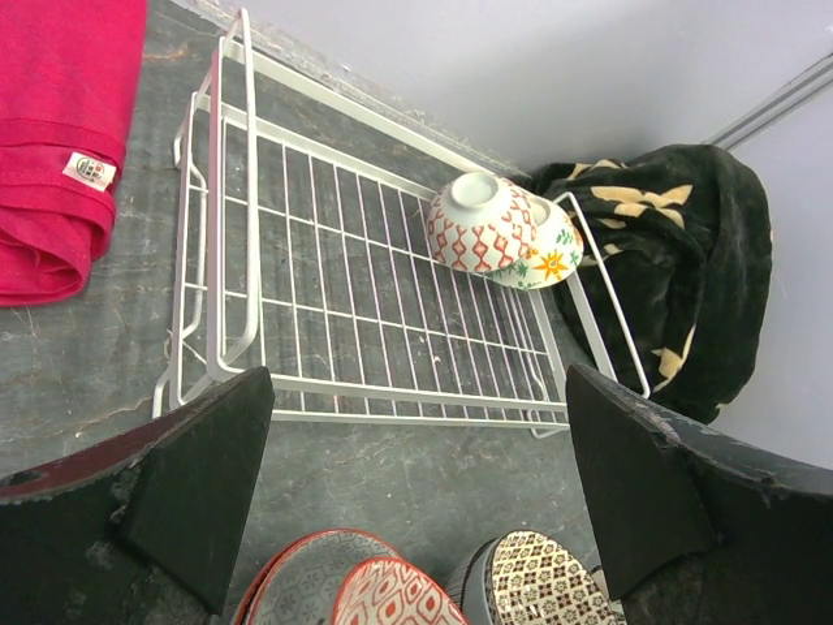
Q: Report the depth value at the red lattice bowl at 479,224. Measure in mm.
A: 479 millimeters
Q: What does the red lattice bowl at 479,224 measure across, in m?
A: 0.104 meters
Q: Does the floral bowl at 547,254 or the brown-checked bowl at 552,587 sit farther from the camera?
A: The floral bowl
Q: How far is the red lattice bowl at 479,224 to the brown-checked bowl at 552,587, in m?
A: 0.305 meters
